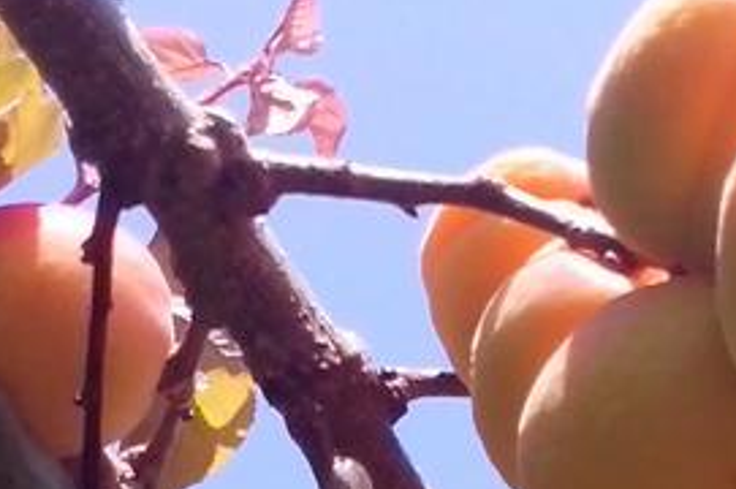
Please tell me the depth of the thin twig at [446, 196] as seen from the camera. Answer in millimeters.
Roughly 615 millimeters.
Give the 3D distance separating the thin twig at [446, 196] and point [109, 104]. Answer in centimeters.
Roughly 6.2 centimeters.
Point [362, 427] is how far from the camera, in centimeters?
The camera is 61.2 centimeters from point [362, 427].
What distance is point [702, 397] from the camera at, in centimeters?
54.7 centimeters, roughly.
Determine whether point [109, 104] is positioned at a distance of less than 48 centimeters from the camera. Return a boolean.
False
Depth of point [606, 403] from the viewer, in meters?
It's 0.549 meters away.
